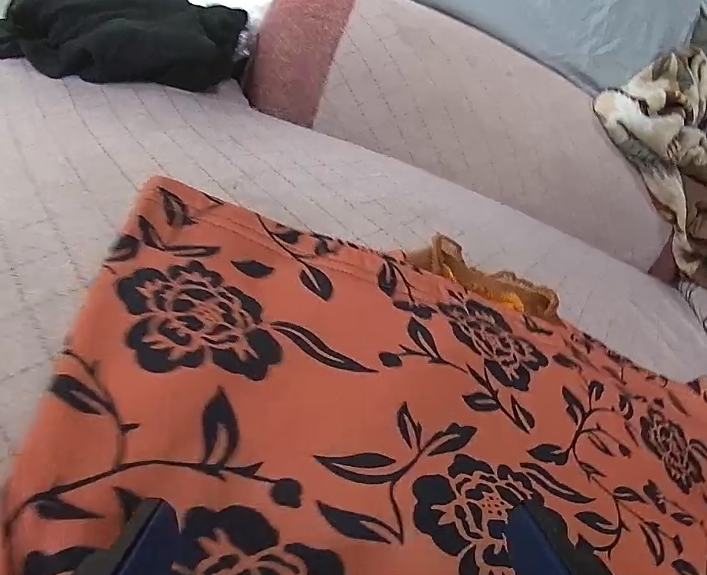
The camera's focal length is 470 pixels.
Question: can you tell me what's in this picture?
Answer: an orange cloth with a black floral print is spread over a pale quilted surface, with a dark bundle of fabric and a patterned cloth farther back.

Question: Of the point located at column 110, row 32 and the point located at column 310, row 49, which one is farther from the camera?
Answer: point located at column 310, row 49

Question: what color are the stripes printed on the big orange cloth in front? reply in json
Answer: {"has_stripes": false, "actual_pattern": "flowers and leaves", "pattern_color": "black"}

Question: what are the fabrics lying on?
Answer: a pale quilted couch or bed

